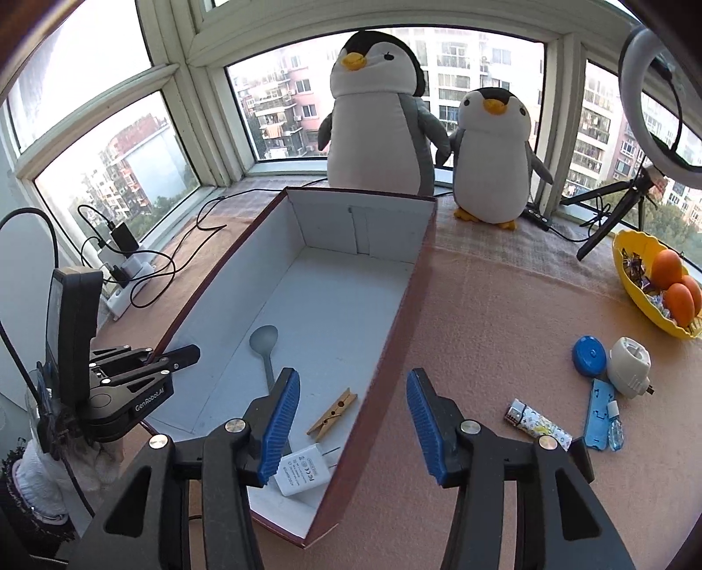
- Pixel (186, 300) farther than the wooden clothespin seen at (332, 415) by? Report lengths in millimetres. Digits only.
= 135
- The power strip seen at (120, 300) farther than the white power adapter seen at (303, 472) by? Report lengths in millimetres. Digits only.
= 182
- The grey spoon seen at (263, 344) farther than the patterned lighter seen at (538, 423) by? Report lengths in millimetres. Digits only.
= 106
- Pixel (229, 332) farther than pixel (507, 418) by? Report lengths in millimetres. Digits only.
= 73
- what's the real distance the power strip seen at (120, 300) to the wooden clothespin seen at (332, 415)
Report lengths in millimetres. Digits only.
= 454
